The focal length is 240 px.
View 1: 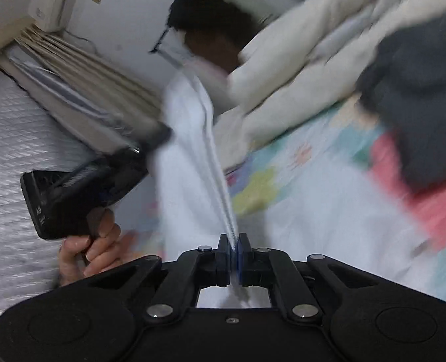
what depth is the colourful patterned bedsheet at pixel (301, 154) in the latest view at 38.2 cm.
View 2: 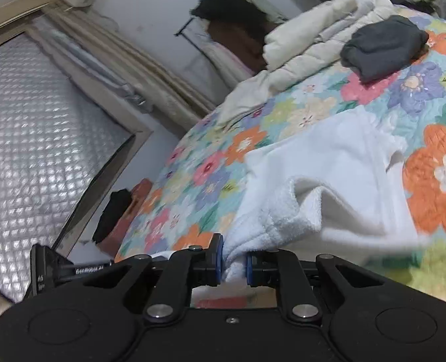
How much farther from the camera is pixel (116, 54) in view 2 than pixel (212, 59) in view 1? 45.1 cm.
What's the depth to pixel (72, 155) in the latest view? 127.6 cm.
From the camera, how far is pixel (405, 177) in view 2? 26.0 cm.
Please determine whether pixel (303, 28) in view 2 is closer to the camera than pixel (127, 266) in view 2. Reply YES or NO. NO.
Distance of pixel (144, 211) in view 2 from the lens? 107.0 cm.
